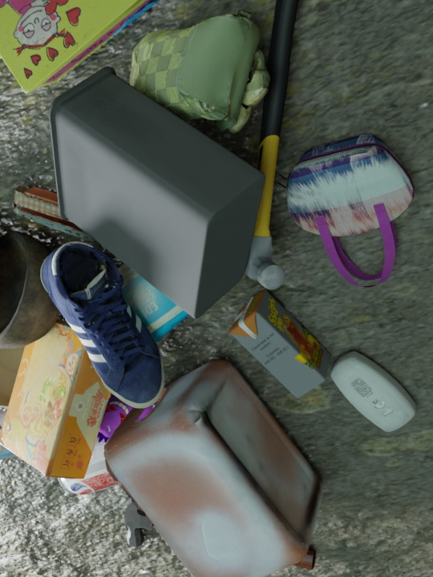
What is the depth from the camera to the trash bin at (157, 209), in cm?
80.9
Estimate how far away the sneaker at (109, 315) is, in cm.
89.4
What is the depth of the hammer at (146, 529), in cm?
112.6
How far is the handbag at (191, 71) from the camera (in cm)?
81.6
